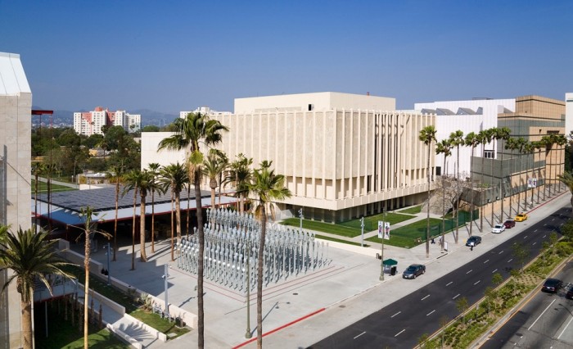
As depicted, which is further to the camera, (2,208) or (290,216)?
(290,216)

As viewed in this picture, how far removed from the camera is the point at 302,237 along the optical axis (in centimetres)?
4831

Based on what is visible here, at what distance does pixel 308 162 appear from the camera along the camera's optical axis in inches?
2854

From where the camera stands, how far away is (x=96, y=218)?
180 feet

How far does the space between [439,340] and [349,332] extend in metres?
6.15

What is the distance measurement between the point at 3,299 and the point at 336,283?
90.4 feet

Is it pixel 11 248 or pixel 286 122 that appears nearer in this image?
pixel 11 248

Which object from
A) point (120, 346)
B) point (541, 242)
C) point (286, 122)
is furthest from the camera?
point (286, 122)

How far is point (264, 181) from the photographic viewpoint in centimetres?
2678

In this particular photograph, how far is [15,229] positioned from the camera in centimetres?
2802

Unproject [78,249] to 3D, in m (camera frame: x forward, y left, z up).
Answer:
(55.22, 24.40, -8.77)

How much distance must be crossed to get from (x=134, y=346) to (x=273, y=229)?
21.7 meters

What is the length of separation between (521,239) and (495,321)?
107 feet

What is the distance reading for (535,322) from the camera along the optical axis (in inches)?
1369

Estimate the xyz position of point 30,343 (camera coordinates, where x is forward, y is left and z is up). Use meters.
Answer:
(25.97, 14.09, -9.31)

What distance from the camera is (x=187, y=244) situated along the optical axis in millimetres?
48531

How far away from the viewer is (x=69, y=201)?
64.2 metres

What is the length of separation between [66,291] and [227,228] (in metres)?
22.6

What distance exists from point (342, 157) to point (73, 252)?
38.7 metres

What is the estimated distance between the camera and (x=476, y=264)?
51.7m

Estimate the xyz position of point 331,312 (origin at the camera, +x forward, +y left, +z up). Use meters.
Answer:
(37.47, -3.61, -10.96)

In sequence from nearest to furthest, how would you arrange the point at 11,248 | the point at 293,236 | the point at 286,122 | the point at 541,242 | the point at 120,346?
1. the point at 11,248
2. the point at 120,346
3. the point at 293,236
4. the point at 541,242
5. the point at 286,122
